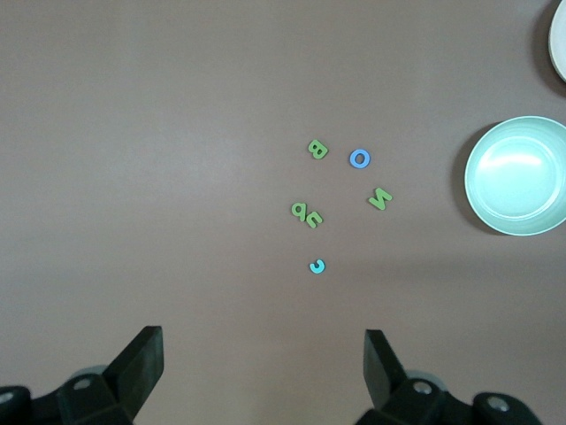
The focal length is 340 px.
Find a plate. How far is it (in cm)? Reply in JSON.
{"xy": [516, 167], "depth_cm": 58.3}
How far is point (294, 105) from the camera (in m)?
0.60
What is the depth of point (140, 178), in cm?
62.5
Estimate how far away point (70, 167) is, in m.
0.63
